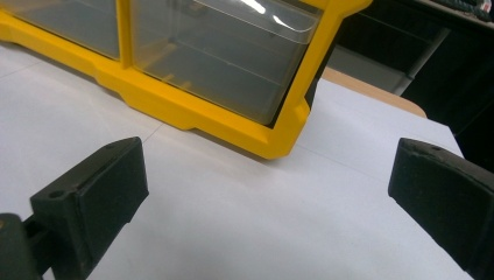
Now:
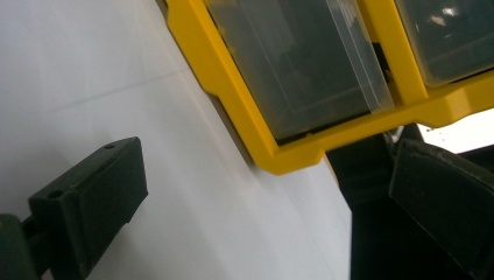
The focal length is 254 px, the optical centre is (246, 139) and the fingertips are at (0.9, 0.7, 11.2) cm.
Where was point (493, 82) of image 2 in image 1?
out of view
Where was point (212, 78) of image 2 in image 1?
[181, 118]
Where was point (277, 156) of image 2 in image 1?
[272, 139]
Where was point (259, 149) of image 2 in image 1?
[255, 145]
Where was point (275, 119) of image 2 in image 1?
[260, 109]
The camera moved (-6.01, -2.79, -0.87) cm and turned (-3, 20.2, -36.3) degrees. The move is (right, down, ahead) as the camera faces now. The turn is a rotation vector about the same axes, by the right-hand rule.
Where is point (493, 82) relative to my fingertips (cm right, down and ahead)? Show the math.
Match in image 1: out of view, so can't triangulate
Depth by eye: about 12.2 cm
Right of the camera = (x - centre x) * depth / focal length = (493 - 246) * 12.2 / 254 = 11.9 cm
Down from the camera = (y - centre y) * depth / focal length = (82 - 139) * 12.2 / 254 = -2.7 cm
Offset = (right, down, depth) - fingertips = (11.9, -2.7, 12.2) - (0.9, 0.7, 11.2) = (11.0, -3.4, 1.0) cm
Between the fingers? no
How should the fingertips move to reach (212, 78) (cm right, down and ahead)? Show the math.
Match in image 1: (181, 118)
Lens distortion: small
Corrected for the turn = (181, 118) rotated by (3, -20.2, 36.3) degrees = (113, 30)
Shift in x = 113 - 212 = -99 px
Pixels from centre = 113 - 246 = -133 px
Depth = (focal length * move right - pixels from centre * move ahead) / shift = (254 * (-6.01) - (-133) * (-0.87)) / (-99) = (-1526.54 - 115.71) / (-99) = -1642.25 / (-99) = 16.6 cm
Right of the camera = (x - centre x) * depth / focal length = (212 - 246) * 16.6 / 254 = -2.2 cm
Down from the camera = (y - centre y) * depth / focal length = (78 - 139) * 16.6 / 254 = -4.0 cm
Offset = (right, down, depth) - fingertips = (-2.2, -4.0, 16.6) - (0.9, 0.7, 11.2) = (-3.1, -4.7, 5.4) cm
Between the fingers? no
